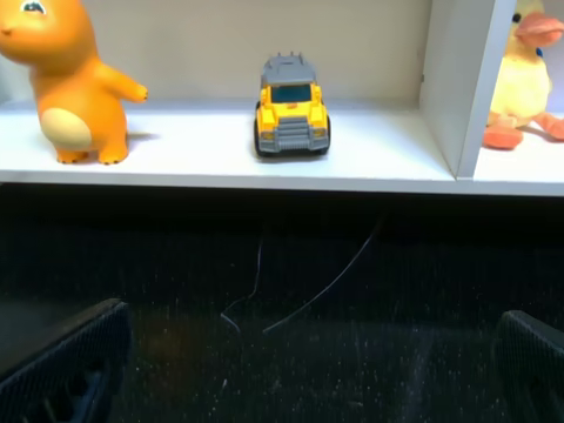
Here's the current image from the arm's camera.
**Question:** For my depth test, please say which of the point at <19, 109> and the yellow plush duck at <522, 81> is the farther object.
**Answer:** The point at <19, 109>

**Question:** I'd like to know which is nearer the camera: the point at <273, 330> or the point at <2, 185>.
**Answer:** The point at <273, 330>

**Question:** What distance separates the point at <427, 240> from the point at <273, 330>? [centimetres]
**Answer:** 18.0 cm

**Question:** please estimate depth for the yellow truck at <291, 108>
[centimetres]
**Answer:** 30.1 cm

